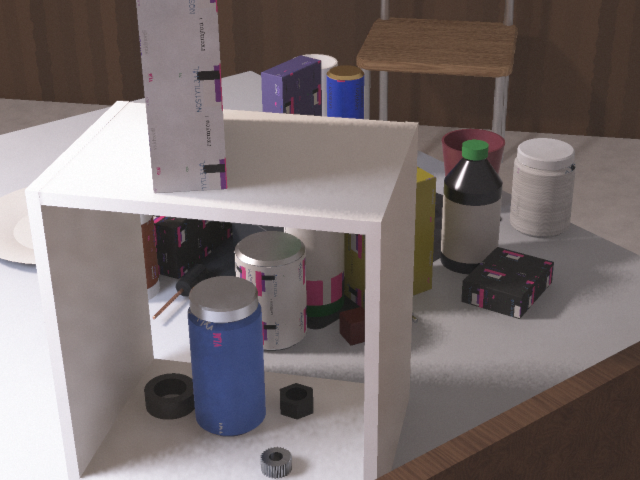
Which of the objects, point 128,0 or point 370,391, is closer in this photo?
point 370,391

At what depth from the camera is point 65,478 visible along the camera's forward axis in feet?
3.35

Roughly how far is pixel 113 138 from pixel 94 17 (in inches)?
124.44

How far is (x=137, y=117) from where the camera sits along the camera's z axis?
1.00 m

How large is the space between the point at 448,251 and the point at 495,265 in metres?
0.07

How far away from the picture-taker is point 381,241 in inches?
32.62

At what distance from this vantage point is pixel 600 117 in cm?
379.1

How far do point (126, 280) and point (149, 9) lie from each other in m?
0.35

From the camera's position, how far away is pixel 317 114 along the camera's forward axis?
1.52 m

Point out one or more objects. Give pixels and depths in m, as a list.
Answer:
- screwdriver [187,284]: 1.289 m
- nut [296,401]: 1.073 m

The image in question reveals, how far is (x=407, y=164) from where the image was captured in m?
0.94

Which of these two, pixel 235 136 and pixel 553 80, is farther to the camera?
pixel 553 80

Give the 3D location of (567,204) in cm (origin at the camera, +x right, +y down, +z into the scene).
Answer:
(30.9, -4.4, 140.1)

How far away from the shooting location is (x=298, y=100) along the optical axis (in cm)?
147.6

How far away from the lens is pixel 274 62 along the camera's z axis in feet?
12.88

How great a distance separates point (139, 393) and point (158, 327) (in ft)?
0.46

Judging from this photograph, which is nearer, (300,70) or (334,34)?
(300,70)

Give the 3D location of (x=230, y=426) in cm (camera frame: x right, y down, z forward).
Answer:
(-8.3, 17.3, 104.1)
